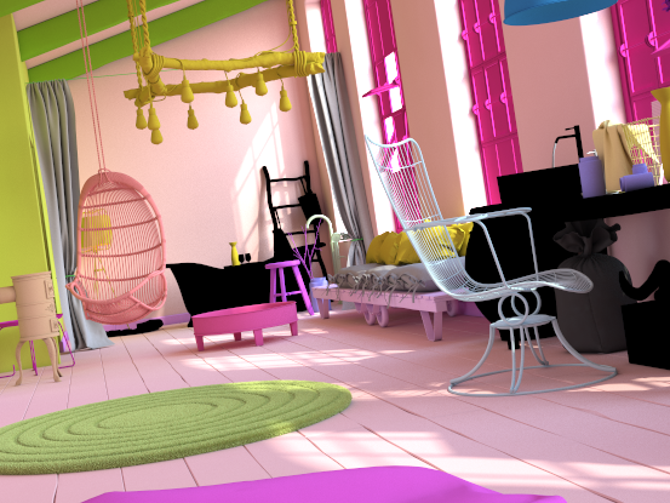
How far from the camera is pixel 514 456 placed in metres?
3.58

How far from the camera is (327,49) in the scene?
12.9 m

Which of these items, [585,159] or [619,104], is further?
[619,104]

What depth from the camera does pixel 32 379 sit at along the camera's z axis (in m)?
8.30

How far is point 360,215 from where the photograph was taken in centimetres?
1137

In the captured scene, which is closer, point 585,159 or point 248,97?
point 585,159

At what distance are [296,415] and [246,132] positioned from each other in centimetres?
882

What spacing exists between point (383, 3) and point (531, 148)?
12.6 feet

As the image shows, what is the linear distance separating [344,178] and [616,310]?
19.8ft

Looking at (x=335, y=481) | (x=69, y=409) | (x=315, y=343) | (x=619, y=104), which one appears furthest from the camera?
(x=315, y=343)

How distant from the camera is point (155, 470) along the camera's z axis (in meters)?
4.07

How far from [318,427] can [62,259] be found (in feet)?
21.9

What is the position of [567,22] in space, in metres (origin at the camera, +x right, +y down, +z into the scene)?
(1.37, -1.36, 6.50)

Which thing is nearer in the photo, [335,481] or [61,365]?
[335,481]

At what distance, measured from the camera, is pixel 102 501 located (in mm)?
1359

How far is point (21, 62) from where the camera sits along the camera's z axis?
10431 mm

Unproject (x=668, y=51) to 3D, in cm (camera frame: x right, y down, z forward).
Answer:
(164, -99, 547)

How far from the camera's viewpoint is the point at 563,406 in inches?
170

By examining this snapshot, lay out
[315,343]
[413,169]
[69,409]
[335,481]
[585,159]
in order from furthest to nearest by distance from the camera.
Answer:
[413,169] > [315,343] > [69,409] > [585,159] > [335,481]

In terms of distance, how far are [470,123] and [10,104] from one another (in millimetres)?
4033

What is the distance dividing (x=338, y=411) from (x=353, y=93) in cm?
688

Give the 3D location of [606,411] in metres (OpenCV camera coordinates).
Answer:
(1.01, 0.60, 4.12)

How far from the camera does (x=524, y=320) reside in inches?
194
